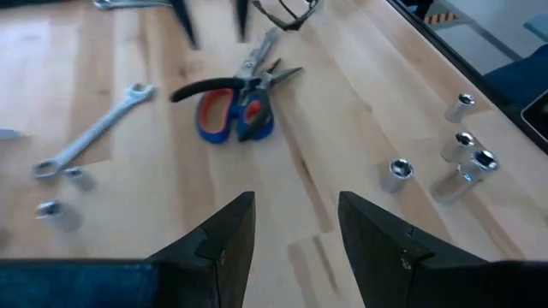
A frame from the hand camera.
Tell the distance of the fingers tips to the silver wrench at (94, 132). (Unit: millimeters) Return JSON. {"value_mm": 256}
